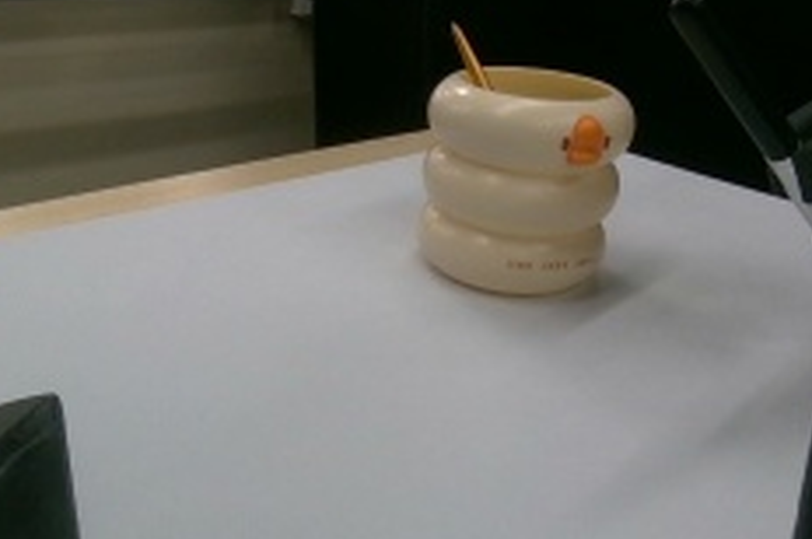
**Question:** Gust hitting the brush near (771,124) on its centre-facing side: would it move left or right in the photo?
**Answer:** Right

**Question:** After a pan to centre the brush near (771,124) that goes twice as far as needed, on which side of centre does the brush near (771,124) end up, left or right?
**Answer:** Left

